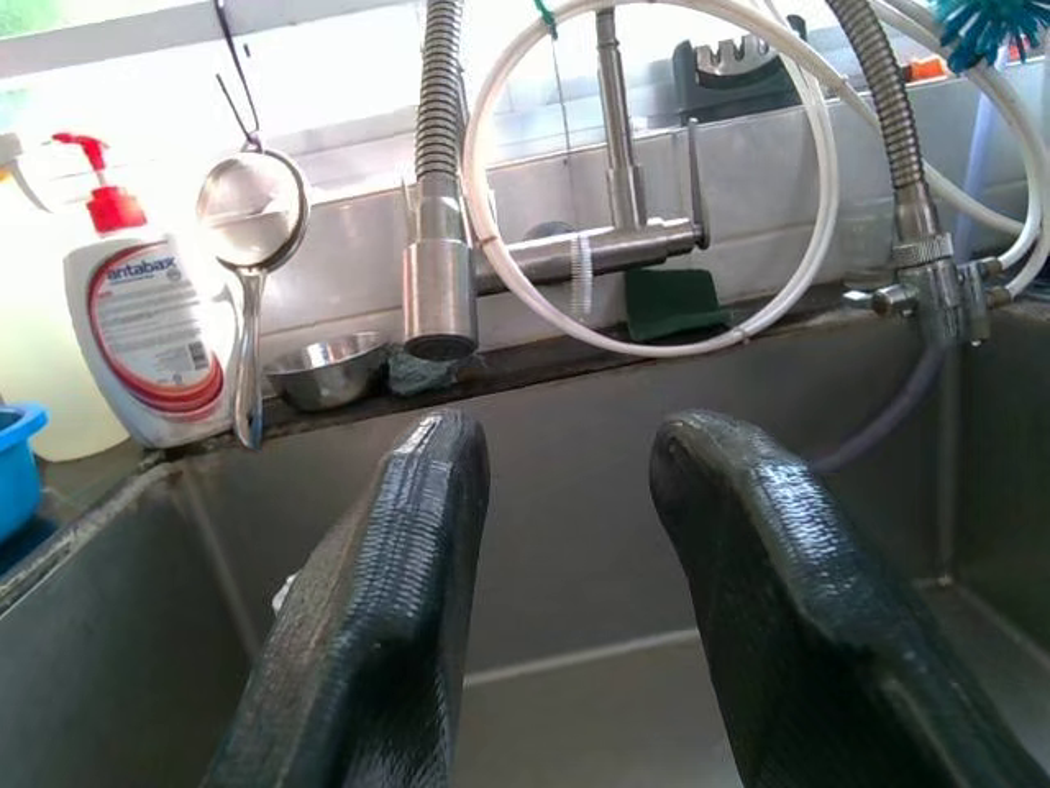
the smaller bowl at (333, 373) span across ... 2.9 in.
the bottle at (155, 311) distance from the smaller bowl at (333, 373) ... 4.4 in.
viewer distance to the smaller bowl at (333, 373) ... 16.5 in.
